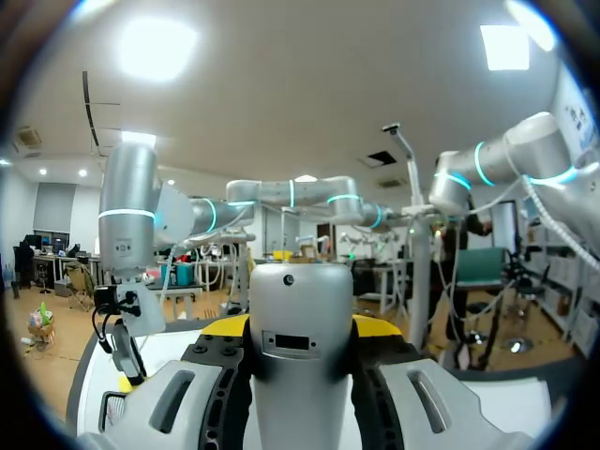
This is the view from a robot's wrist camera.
From where the picture was taken, the point at (275, 247) is about 511 cm away.
The point at (364, 77) sits 138 cm from the camera.
The z-distance from the camera to the point at (291, 128) is 239 cm.
The image puts the point at (213, 94) at a depth of 158 cm.
The camera depth at the point at (353, 122) is 217 cm.
The point at (235, 110) has a depth from the camera of 192 cm.
The point at (211, 306) is at a depth of 316 cm.
Measured in 3D, the distance from the point at (353, 122) to the point at (235, 110) is 145 cm.
